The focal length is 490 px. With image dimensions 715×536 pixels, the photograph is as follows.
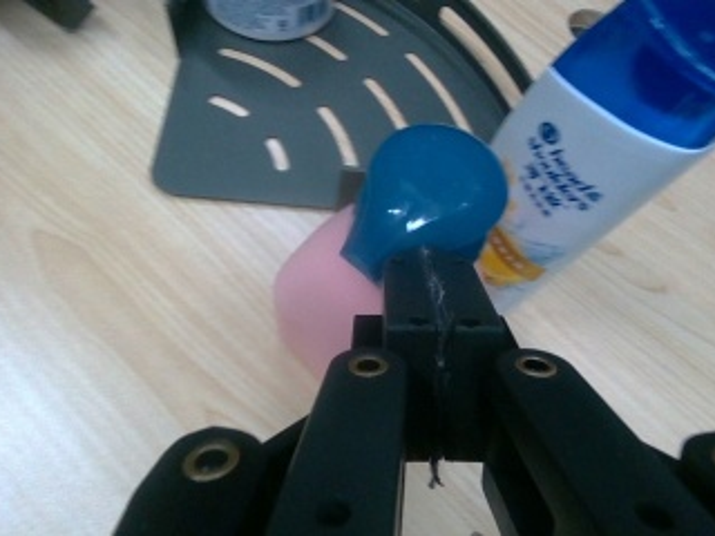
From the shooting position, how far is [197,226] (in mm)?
260

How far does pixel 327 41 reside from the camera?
0.33 metres

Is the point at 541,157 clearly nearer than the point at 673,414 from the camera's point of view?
Yes

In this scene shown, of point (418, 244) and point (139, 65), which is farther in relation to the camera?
point (139, 65)

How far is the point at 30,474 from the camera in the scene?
20.5cm

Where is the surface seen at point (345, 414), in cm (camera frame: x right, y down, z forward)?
(-0.2, 1.9, 6.3)

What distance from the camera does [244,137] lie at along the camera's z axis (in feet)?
0.94

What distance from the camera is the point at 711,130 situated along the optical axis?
0.12m

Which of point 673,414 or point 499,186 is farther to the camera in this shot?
point 673,414

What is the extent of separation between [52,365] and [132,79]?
0.17 meters

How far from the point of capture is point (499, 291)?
0.740 feet

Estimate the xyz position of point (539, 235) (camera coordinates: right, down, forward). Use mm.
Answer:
(70, -12, 183)

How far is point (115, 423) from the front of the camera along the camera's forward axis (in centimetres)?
21.6

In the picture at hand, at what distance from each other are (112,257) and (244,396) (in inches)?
3.85

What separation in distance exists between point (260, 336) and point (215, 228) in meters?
0.06

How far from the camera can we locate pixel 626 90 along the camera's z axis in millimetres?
129

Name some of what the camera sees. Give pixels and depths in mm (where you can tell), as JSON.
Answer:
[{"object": "pink bottle", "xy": [320, 302]}, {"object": "white shampoo bottle", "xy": [584, 177], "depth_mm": 152}]

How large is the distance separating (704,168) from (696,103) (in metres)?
0.26
